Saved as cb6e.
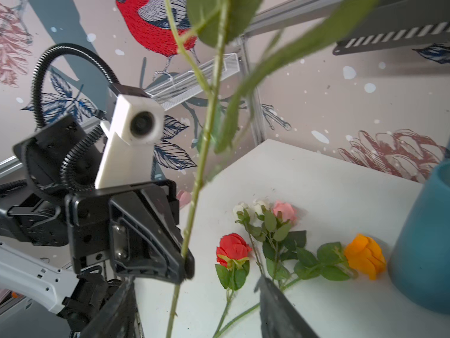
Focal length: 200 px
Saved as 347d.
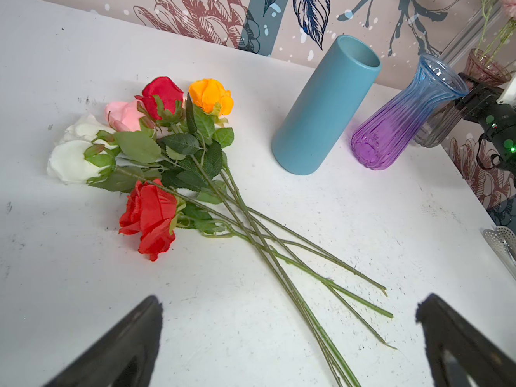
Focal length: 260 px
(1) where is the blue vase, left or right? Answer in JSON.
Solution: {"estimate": "right"}
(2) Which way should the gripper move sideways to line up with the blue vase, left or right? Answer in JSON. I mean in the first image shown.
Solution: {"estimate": "right"}
